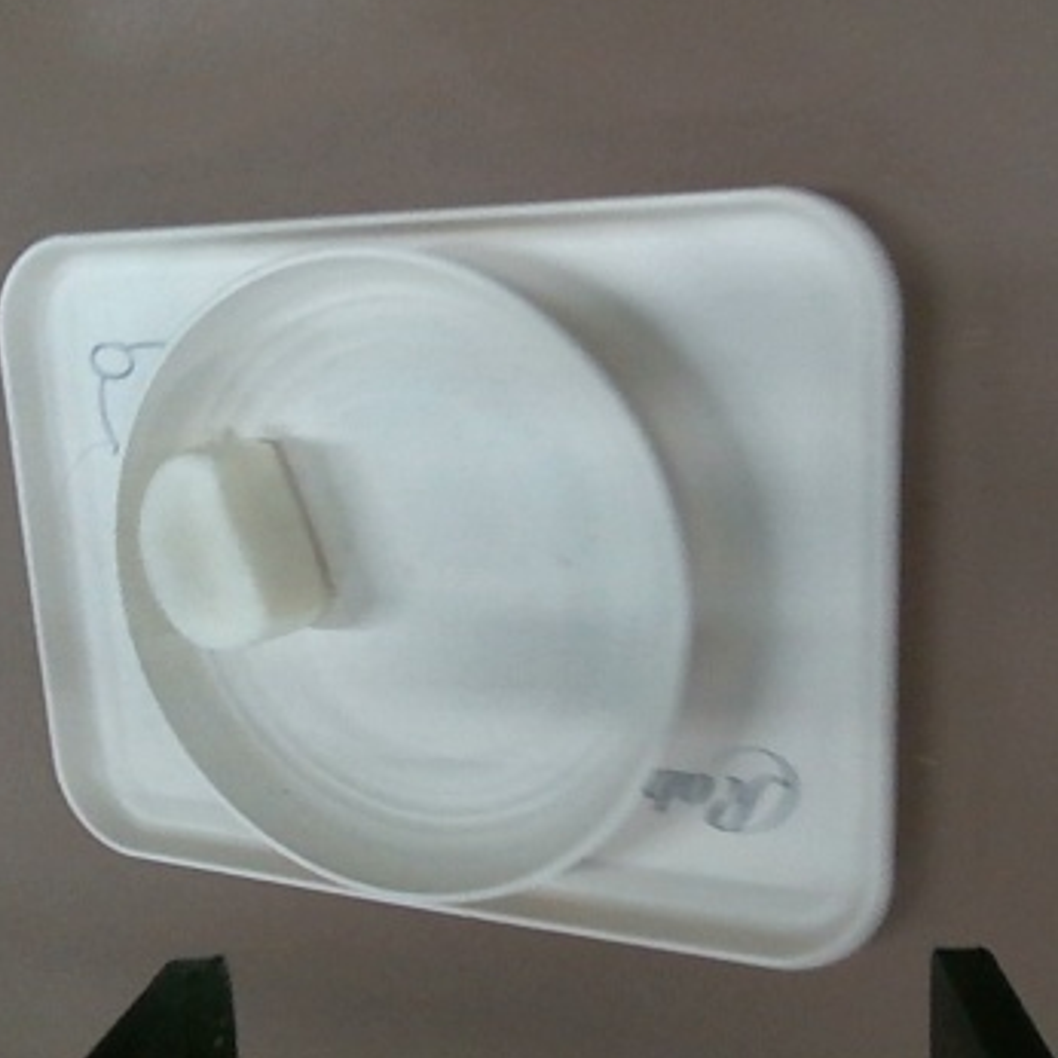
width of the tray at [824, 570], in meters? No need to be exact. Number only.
0.22

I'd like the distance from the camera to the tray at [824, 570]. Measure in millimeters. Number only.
326

